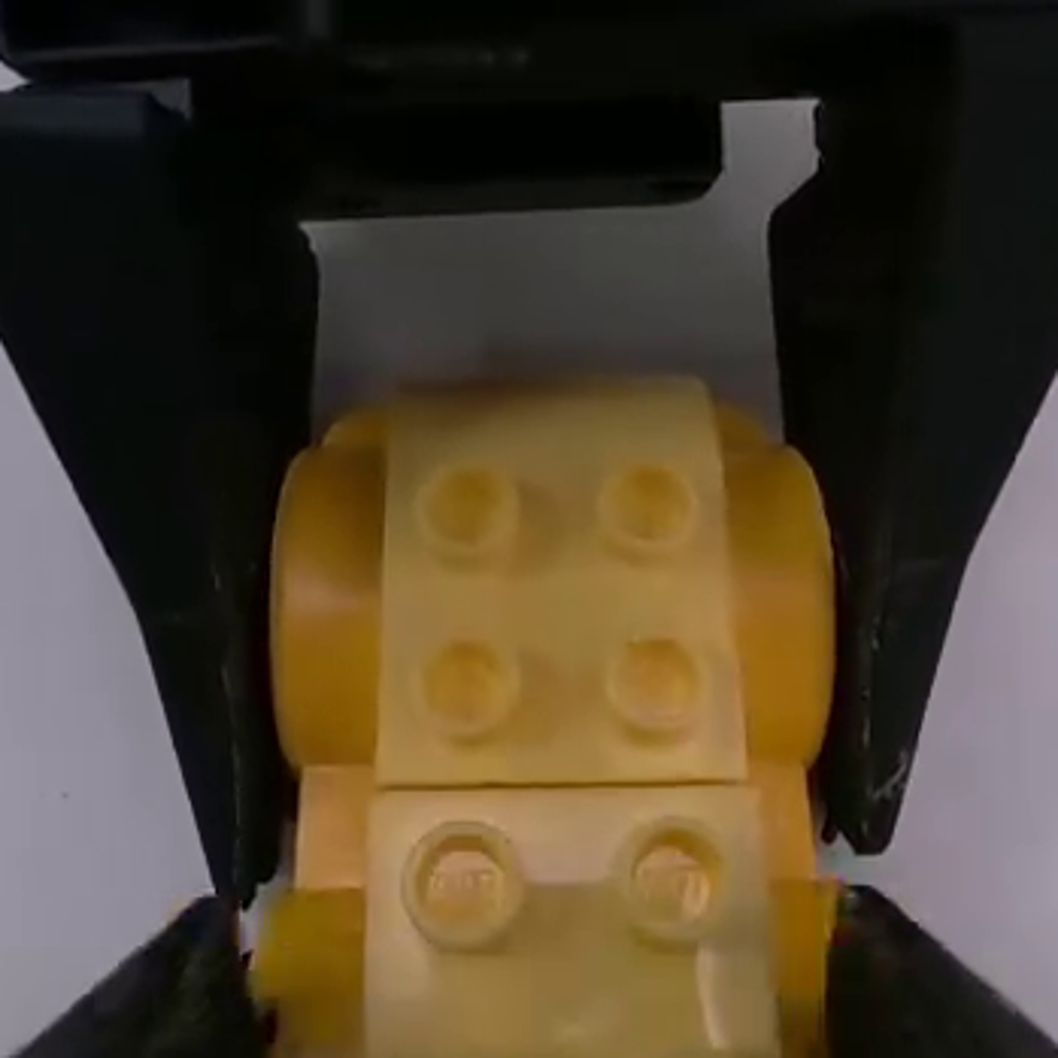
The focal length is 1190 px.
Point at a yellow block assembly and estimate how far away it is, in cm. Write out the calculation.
Position in the image: (553, 598)
Endpoints: (301, 809), (804, 809)
Size in the image = 804 - 301 = 503 px
Physical size ≈ 4.4 cm
Depth = focal length * physical size / size in the image = 1190 * 4.4 / 503 = 10.4 cm
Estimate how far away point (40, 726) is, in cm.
14.1
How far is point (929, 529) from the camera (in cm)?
10.6
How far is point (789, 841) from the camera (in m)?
0.100
